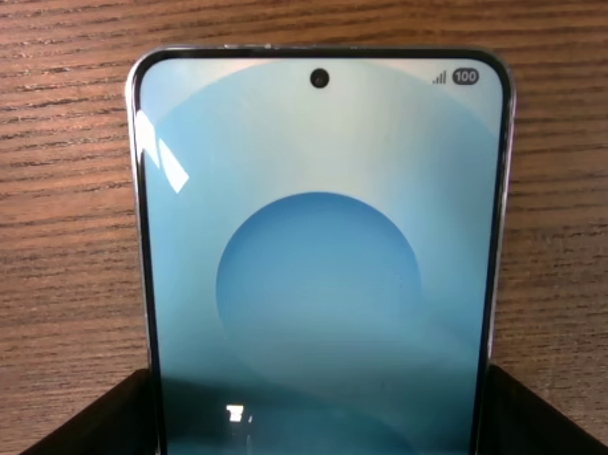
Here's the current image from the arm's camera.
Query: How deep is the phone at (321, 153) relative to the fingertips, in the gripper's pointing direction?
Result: 0.4 in.
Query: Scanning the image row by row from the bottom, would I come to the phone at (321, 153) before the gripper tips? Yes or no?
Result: No.
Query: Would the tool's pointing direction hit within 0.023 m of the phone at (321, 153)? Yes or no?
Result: No.
